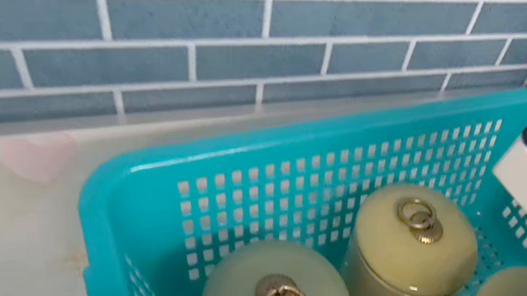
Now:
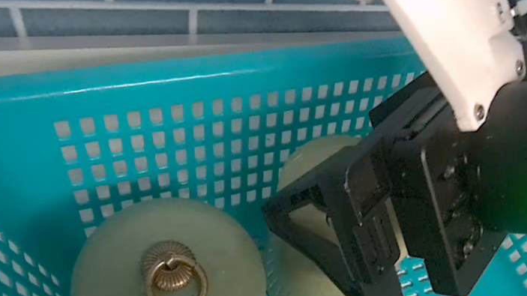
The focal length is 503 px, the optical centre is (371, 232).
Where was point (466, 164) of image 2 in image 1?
moved
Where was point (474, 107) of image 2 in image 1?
moved
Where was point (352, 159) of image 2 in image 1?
moved
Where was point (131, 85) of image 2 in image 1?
[237, 150]
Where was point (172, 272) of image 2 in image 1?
out of view
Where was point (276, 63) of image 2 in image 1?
[348, 126]
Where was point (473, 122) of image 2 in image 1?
moved
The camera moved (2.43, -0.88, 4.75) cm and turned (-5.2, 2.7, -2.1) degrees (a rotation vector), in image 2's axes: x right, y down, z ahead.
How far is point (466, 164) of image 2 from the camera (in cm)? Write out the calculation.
In image 1: it moved, so can't triangulate
Depth by eye ≈ 18.5 cm
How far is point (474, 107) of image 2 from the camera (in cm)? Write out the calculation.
In image 1: it moved, so can't triangulate
Depth by eye ≈ 18.2 cm
